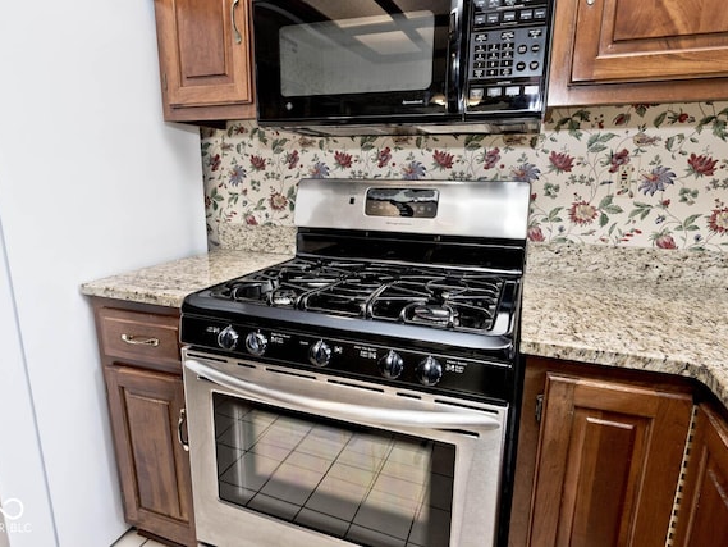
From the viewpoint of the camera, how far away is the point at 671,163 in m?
1.26

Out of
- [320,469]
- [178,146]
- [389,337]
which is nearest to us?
[389,337]

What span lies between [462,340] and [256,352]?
47 centimetres

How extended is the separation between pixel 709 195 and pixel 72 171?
1791 millimetres

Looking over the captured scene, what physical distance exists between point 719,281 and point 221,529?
5.12 ft

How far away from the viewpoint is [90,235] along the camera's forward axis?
128cm

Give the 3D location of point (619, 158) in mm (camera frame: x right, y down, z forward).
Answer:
(759, -342, 1303)

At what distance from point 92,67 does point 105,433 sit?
3.58ft

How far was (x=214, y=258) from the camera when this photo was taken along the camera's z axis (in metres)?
1.65

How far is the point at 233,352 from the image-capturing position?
1.05 meters

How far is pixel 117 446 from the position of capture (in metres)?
1.36

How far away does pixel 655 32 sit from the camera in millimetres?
968

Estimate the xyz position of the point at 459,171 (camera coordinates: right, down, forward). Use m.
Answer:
(0.32, -0.34, 1.47)

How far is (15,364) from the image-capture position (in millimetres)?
1105

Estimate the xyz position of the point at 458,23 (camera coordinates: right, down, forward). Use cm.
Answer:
(22, -59, 103)

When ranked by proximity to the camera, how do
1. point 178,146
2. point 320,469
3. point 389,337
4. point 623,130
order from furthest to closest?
1. point 178,146
2. point 623,130
3. point 320,469
4. point 389,337

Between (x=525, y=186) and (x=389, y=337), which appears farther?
(x=525, y=186)

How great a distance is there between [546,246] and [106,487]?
5.22 feet

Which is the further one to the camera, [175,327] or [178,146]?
[178,146]

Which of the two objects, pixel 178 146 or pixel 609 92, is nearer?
pixel 609 92

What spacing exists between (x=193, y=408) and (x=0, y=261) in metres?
0.59

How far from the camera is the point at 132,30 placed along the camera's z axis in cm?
133

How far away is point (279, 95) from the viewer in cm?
124
